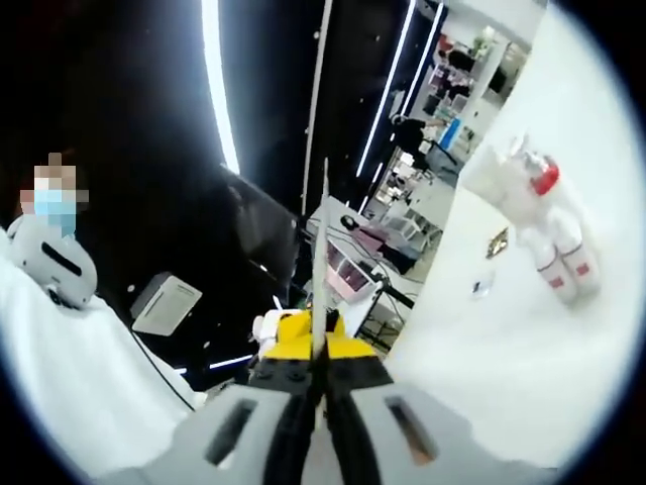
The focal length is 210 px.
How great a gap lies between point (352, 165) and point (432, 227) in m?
2.780

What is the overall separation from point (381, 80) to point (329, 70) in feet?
6.050

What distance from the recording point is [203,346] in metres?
3.958

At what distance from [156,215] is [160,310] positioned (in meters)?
1.240

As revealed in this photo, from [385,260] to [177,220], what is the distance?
10.213 ft

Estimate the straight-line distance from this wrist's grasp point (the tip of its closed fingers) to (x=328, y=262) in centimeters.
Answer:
69.4

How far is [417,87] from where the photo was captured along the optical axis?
380.7 centimetres

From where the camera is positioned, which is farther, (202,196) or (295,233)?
(202,196)

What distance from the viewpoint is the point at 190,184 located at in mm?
1878

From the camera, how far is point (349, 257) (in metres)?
0.685

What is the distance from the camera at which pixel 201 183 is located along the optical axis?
1998mm

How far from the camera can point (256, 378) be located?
6.7cm

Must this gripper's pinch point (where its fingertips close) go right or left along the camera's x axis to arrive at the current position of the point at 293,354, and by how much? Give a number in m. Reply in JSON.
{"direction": "left", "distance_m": 0.024}

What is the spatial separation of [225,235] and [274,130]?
1.618 m

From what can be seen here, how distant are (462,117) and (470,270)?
266.8cm

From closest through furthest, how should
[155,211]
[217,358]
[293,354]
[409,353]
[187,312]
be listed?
[293,354], [409,353], [155,211], [187,312], [217,358]

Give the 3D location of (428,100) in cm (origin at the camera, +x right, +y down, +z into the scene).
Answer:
(246.7, -323.0, 361.5)

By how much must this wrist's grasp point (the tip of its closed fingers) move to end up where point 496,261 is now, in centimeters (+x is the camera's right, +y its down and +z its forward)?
(32.7, -1.6, 17.7)

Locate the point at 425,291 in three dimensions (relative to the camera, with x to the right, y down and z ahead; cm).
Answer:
(32.5, 15.8, 59.2)

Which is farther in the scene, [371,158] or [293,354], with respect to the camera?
[371,158]

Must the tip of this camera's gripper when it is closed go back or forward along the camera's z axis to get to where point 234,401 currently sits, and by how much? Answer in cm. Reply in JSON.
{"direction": "back", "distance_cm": 7.9}

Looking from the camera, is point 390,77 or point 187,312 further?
point 390,77

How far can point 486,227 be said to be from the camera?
41.2 centimetres

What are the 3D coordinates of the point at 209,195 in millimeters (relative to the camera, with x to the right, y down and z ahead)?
(-1311, -534, 2203)

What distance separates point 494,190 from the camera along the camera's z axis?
15.4 cm

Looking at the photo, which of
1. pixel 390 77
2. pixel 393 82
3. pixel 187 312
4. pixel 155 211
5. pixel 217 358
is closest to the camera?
pixel 155 211

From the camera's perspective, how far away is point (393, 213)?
11.111 ft
